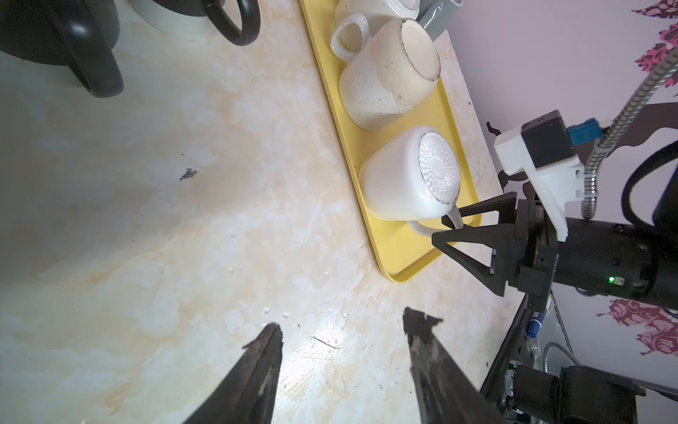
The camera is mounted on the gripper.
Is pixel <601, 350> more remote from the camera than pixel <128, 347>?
Yes.

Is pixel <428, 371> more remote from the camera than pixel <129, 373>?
No.

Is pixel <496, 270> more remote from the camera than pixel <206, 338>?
Yes.

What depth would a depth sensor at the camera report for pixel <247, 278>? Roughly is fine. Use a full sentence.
From the viewpoint of this photo, pixel <247, 278> is 21 cm away.

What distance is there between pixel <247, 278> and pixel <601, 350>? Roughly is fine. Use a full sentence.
Between pixel <247, 278> and pixel <601, 350>, the distance is 83 cm.

